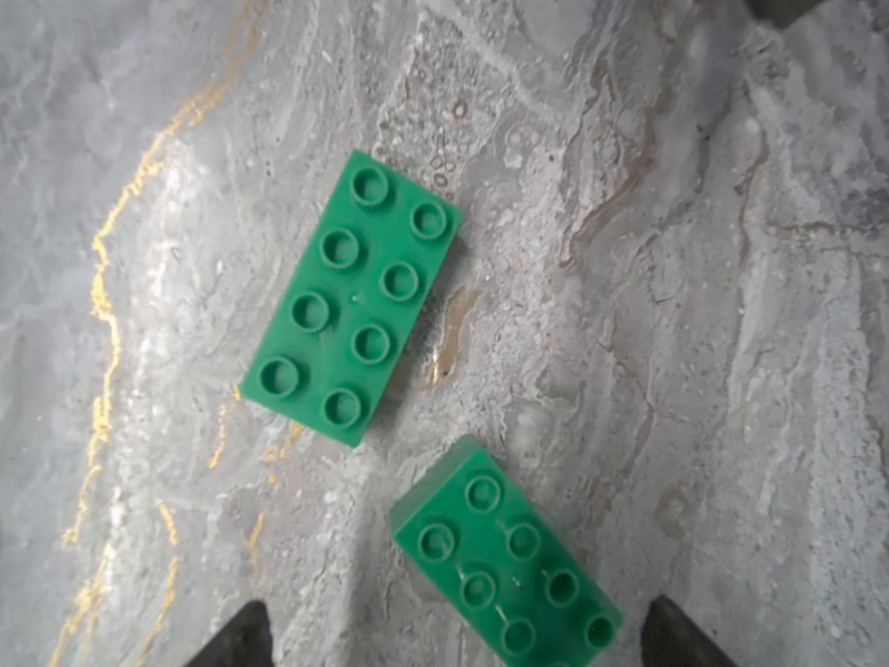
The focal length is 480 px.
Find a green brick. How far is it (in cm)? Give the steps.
Position in the image: (472, 533)
Edges: (461, 613), (552, 532)
Span in the image = √((552 − 461)² + (613 − 532)²) = 122 px
True span ≈ 3.2 cm
Depth = focal length × true span / span in the image = 480 × 3.2 / 122 = 12.6 cm
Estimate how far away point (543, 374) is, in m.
0.151
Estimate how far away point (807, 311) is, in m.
0.172
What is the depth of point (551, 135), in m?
0.150
